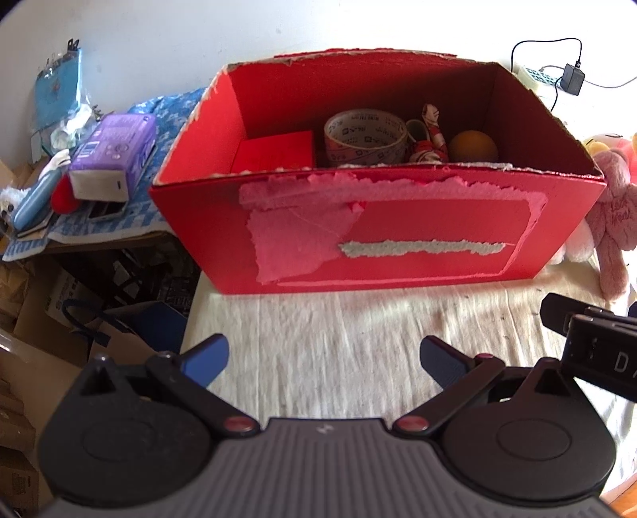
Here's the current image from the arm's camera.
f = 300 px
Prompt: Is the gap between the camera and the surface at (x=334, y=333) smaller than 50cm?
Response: yes

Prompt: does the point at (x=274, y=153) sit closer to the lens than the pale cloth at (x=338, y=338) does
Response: no

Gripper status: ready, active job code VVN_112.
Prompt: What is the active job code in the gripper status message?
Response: The active job code is VVN_112.

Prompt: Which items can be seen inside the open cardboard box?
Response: A red block, a patterned ring, a striped item and a round orange-brown object

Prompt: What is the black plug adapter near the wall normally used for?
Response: Powering or charging a device

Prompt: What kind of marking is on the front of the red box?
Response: A torn, faded pink patch

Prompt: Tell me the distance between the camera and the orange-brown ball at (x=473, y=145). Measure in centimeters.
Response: about 25.4cm

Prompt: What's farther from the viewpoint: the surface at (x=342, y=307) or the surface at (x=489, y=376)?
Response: the surface at (x=342, y=307)

